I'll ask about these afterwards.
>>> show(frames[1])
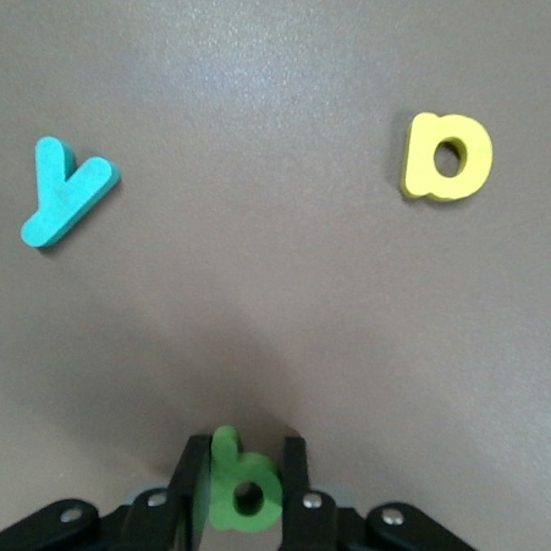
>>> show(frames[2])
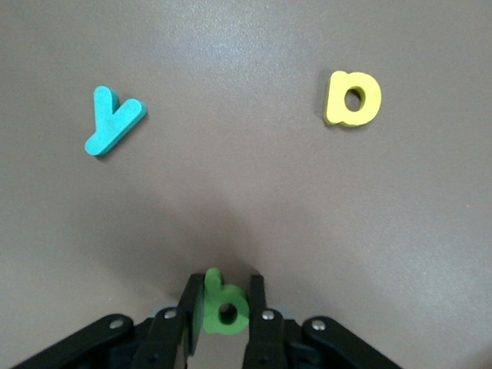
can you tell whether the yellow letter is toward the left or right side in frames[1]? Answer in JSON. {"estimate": "right"}
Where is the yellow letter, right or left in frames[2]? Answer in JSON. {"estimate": "right"}
